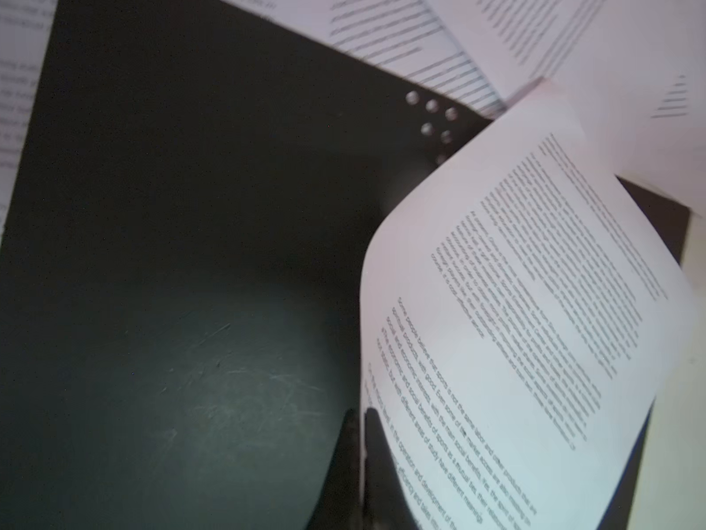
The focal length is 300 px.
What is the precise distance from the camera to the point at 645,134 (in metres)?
0.265

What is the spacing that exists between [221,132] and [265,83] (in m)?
0.038

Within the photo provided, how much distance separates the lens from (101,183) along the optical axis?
156 millimetres

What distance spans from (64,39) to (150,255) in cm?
10.7

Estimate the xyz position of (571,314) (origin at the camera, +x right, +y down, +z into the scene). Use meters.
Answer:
(0.164, 0.035, 0.221)

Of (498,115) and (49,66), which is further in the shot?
(498,115)

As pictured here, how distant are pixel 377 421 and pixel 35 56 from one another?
222mm

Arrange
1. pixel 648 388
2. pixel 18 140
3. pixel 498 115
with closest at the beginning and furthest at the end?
1. pixel 18 140
2. pixel 498 115
3. pixel 648 388

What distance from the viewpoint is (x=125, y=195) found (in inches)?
6.25

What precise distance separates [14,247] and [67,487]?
0.390 feet

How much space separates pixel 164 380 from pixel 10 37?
0.175 meters

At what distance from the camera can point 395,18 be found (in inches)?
7.69

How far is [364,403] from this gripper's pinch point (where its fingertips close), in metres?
0.103

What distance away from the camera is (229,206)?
17.3 centimetres

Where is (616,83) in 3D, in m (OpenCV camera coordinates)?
(0.228, -0.147, 0.252)

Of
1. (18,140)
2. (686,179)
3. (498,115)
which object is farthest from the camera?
(686,179)

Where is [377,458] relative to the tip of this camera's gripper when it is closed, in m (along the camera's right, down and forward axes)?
(0.006, -0.006, -0.022)

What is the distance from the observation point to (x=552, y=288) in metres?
0.217

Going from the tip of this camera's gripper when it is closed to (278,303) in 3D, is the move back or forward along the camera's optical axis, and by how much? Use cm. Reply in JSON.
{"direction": "forward", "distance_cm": 8.8}

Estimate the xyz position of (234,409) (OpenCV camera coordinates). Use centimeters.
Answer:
(-7.1, 8.1, 17.9)

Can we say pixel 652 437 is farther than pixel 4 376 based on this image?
Yes

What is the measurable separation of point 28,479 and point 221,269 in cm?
13.4

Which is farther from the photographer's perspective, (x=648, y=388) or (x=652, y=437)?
(x=652, y=437)

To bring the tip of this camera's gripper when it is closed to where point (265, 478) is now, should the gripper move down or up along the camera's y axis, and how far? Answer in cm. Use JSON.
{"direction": "down", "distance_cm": 7.4}

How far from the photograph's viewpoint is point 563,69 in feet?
0.771

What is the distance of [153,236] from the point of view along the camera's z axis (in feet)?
0.535

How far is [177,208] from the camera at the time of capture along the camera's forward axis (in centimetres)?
16.6
